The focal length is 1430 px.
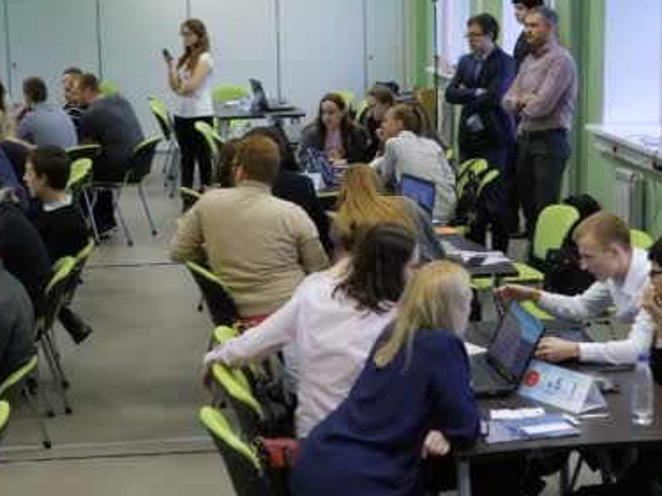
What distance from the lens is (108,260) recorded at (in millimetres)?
10052

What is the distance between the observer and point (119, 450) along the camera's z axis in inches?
235

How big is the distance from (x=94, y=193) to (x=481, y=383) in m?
6.97

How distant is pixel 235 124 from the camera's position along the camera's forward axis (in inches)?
511

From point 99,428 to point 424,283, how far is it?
2982mm

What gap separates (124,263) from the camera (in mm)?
9925

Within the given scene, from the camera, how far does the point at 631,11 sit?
29.9 ft

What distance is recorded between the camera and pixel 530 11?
8.93 m

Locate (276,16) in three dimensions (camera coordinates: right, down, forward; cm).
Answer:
(-61, -260, 1603)

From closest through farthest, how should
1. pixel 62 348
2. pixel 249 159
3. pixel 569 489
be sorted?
pixel 569 489 < pixel 249 159 < pixel 62 348

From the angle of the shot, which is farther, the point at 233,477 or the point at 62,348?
the point at 62,348

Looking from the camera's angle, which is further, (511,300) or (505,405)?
(511,300)

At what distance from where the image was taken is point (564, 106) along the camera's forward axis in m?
8.73

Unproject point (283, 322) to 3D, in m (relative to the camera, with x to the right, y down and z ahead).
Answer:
(-0.14, 0.22, 4.17)

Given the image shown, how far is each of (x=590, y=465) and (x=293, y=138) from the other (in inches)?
272

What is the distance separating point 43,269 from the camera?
237 inches

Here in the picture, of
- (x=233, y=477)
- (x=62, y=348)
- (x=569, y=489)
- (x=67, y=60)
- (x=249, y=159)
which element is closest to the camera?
(x=233, y=477)

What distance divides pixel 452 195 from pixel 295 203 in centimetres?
135

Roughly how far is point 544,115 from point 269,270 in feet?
11.0

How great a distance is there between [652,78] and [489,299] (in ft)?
6.80

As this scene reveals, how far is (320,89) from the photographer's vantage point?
53.3ft

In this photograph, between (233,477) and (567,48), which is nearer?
(233,477)

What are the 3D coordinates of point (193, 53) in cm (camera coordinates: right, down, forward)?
(-112, -158, 1165)
